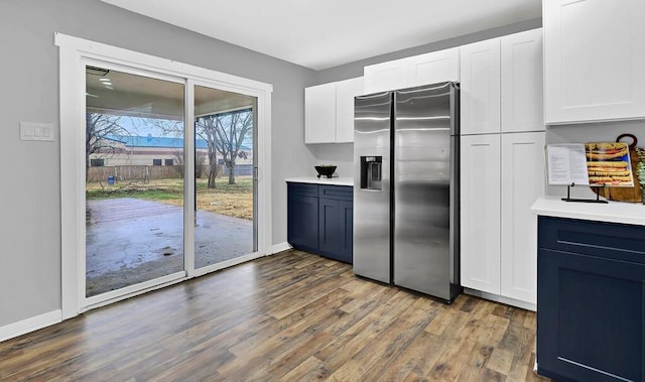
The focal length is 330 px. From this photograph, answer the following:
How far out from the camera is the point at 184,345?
85.4 inches

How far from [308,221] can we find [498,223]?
2214mm

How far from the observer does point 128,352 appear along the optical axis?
2084mm

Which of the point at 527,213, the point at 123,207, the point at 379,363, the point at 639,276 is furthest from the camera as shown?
the point at 123,207

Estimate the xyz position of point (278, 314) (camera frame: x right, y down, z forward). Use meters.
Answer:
(-0.34, 0.97, 2.59)

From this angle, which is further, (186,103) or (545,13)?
(186,103)

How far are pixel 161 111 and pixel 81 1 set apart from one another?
3.28ft

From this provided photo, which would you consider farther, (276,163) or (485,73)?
(276,163)

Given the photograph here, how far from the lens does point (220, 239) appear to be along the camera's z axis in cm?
391

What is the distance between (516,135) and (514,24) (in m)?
1.30

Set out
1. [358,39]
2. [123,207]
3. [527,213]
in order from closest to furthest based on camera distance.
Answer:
1. [527,213]
2. [123,207]
3. [358,39]

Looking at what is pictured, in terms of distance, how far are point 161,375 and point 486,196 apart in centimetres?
264

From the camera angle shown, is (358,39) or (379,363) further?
(358,39)

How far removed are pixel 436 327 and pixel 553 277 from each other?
925 millimetres

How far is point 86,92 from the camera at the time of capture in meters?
2.68

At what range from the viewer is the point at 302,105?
4594mm

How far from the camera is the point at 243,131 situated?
3992 mm

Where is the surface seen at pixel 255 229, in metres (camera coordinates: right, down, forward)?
(-0.84, 0.48, 4.16)

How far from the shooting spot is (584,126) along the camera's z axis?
2.37 m

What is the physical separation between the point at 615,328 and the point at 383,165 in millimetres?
1969

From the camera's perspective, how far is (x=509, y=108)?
2.62 meters

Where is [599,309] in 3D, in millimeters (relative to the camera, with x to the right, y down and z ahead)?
(1385, 595, 1656)

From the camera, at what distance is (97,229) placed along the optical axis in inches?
113
